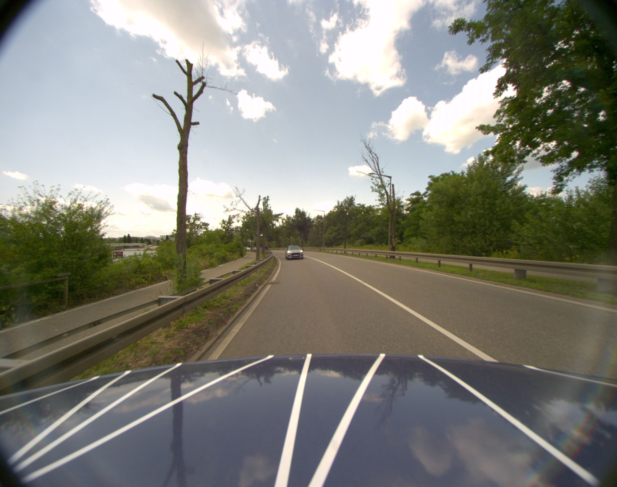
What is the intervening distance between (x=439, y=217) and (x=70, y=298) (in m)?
19.9

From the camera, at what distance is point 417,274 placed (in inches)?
472

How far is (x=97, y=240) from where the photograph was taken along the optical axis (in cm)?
627

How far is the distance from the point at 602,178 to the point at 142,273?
47.3 feet

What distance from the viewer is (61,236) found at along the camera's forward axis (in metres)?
5.57

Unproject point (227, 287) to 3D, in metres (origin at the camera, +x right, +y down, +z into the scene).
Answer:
(-2.16, 1.08, 5.66)

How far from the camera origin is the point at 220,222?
37.0m

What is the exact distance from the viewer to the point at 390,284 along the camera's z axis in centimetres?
970

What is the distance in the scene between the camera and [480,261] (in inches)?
572

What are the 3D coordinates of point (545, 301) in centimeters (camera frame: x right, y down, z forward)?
(666, 157, 612)

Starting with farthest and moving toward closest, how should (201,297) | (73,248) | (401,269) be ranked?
(401,269)
(73,248)
(201,297)

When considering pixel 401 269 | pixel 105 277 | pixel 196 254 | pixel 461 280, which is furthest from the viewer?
pixel 196 254

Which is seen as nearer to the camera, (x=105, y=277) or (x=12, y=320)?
(x=12, y=320)

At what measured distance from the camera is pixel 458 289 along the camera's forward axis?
27.3ft

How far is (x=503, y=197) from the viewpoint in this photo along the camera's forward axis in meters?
14.1

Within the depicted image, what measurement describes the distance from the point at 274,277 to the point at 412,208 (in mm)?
27940

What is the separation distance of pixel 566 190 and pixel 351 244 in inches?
1835

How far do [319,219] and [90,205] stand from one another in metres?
66.7

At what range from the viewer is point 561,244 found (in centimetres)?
1095

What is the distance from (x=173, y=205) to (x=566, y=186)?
10801 mm

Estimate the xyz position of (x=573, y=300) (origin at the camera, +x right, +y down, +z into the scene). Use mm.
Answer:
(7623, 1582, 6272)

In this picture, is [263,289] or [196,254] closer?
[263,289]

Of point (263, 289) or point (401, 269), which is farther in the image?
point (401, 269)
